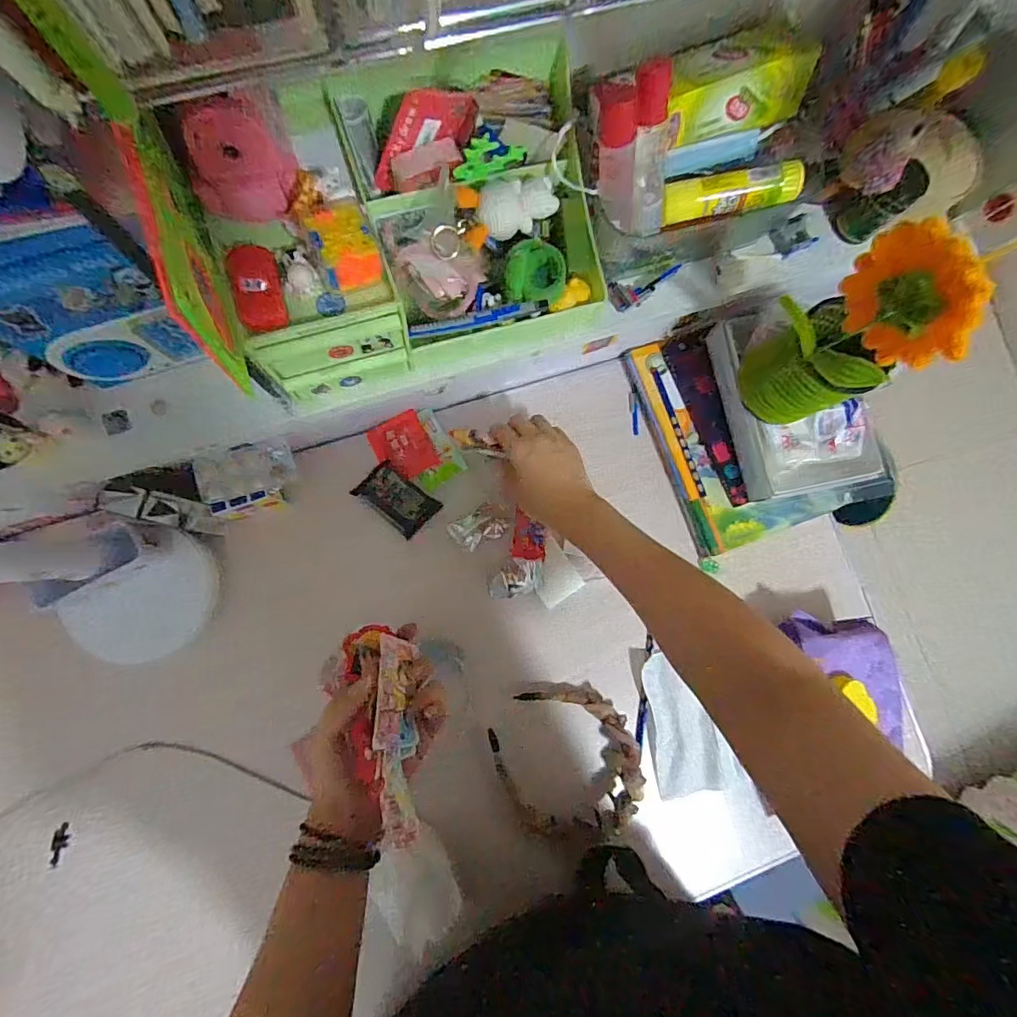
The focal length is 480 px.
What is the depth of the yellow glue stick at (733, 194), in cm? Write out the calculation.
Opposite edges: (663, 207), (805, 178)
Physical span ≈ 12.4 cm
Span in the image = √((805 - 663)² + (207 - 178)²) = 145 px
Distance from the camera = focal length × physical span / span in the image = 480 × 12.4 / 145 = 41.0 cm
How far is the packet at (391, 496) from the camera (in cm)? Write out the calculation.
Opposite edges: (367, 475), (427, 523)
Physical span ≈ 8.5 cm
Span in the image = √((427 - 367)² + (523 - 475)²) = 77 px
Distance from the camera = focal length × physical span / span in the image = 480 × 8.5 / 77 = 53.0 cm
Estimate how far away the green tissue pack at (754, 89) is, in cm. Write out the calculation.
Opposite edges: (670, 94), (817, 63)
Physical span ≈ 12.1 cm
Span in the image = √((817 - 670)² + (94 - 63)²) = 150 px
Distance from the camera = focal length × physical span / span in the image = 480 × 12.1 / 150 = 38.7 cm
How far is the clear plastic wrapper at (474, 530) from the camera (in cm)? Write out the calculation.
Opposite edges: (455, 542), (507, 511)
Physical span ≈ 6.7 cm
Span in the image = √((507 - 455)² + (542 - 511)²) = 61 px
Distance from the camera = focal length × physical span / span in the image = 480 × 6.7 / 61 = 52.7 cm
